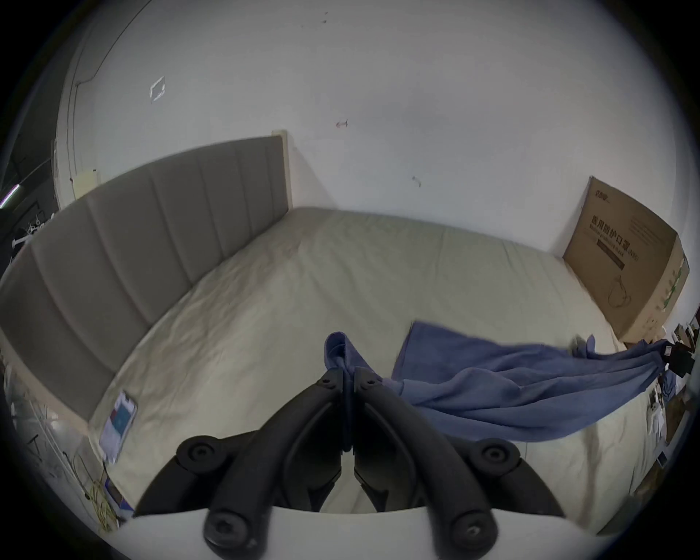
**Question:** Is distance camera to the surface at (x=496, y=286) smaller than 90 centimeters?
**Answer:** yes

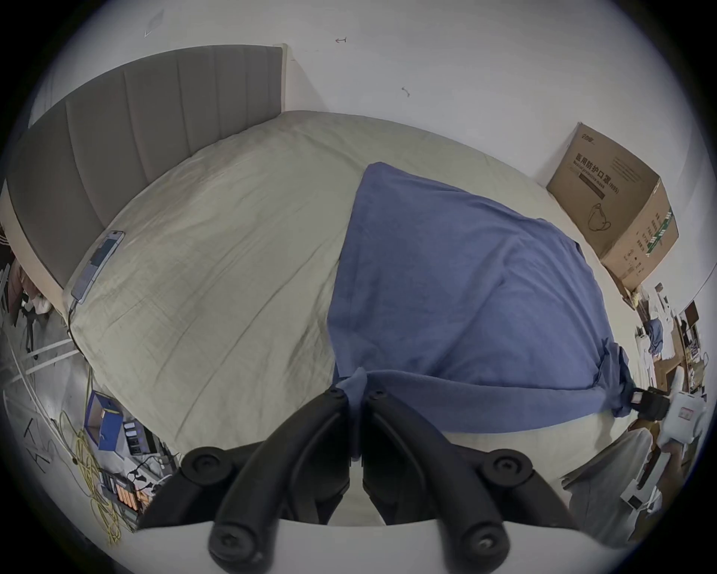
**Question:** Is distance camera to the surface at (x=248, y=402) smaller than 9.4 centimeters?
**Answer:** no

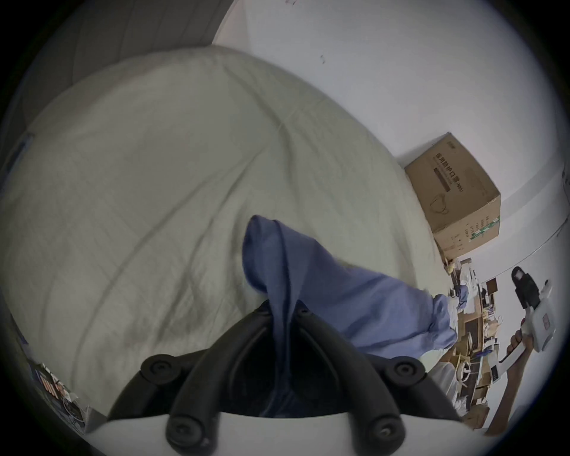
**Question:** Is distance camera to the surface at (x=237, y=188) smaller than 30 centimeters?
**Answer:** yes

